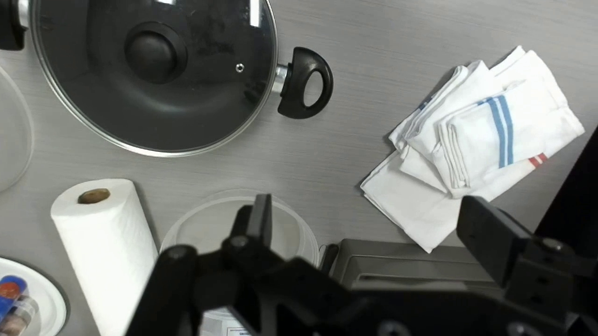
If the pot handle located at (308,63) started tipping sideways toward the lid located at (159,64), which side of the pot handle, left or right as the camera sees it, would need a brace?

left

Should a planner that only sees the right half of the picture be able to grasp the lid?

no

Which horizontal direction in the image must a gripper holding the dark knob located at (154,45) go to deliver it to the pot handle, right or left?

right

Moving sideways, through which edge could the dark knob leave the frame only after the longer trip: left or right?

right

